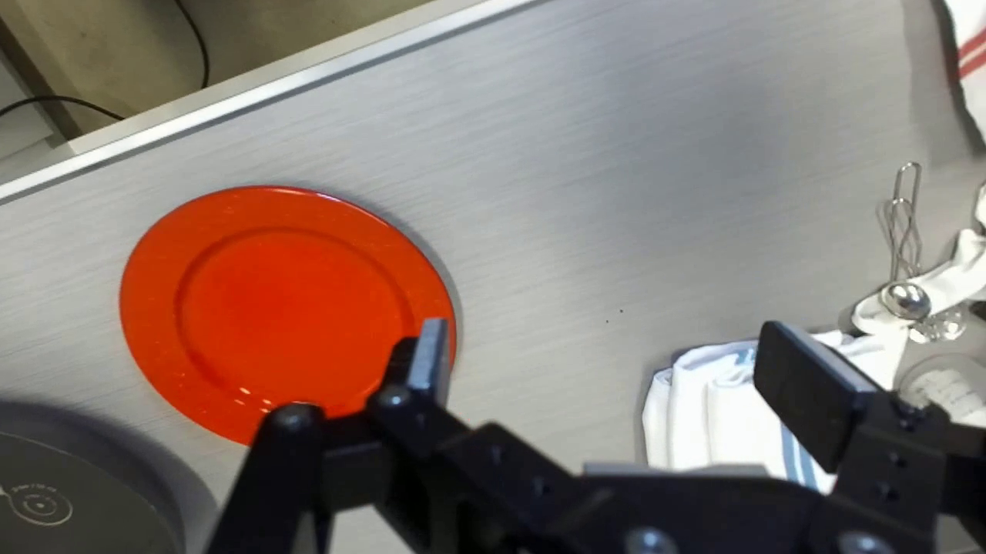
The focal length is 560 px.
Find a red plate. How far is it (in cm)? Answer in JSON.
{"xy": [293, 308], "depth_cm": 45.6}
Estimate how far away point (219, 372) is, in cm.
48.2
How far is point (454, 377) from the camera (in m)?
0.50
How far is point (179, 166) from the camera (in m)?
0.40
